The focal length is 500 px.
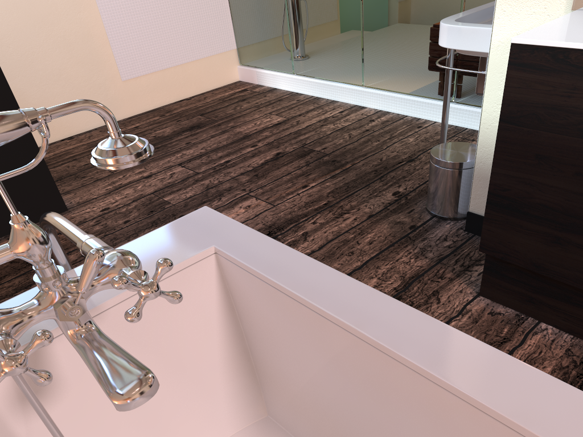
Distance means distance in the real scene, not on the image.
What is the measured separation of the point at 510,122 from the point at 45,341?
122 centimetres

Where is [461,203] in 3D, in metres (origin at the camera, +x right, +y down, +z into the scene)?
(0.71, -0.15, 2.10)

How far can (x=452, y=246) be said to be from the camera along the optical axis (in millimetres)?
2005

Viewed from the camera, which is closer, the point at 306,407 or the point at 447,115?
the point at 306,407

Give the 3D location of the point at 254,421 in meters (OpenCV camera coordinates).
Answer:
(-0.08, 0.38, 1.06)

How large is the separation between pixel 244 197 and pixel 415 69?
143 centimetres

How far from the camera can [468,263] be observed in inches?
75.0

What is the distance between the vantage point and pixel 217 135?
3.31m

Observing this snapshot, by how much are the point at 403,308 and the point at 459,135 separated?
7.98 feet

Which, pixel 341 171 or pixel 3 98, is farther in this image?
pixel 341 171

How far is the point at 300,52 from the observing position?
12.3 feet

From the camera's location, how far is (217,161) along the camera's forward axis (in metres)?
2.94

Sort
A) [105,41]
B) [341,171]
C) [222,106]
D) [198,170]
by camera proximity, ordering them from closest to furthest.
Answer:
[341,171], [198,170], [105,41], [222,106]

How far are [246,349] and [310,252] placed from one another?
1053 millimetres

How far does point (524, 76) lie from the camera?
4.06 feet

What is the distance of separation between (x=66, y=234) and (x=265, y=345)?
17.1 inches

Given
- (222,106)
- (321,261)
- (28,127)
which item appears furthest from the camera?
(222,106)

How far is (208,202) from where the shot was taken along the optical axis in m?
2.51

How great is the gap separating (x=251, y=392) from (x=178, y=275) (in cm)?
32

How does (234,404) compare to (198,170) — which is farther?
(198,170)

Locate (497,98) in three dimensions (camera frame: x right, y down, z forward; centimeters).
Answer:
(70, -47, 171)

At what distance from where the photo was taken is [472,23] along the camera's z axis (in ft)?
6.74

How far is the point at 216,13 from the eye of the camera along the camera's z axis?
401 centimetres
